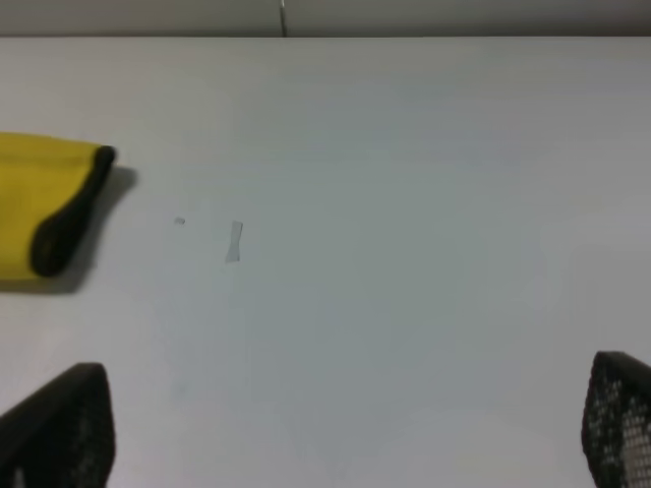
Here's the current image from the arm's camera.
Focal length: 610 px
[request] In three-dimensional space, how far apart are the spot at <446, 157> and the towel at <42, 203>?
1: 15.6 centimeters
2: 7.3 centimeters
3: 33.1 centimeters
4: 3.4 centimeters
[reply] 3
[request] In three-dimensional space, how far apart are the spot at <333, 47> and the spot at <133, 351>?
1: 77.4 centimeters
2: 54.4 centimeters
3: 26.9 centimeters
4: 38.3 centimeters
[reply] 4
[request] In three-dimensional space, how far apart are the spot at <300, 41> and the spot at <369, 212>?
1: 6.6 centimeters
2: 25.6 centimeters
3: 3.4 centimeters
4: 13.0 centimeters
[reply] 2
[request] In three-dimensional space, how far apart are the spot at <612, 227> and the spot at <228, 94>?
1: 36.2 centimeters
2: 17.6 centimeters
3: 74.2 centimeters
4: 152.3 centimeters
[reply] 1
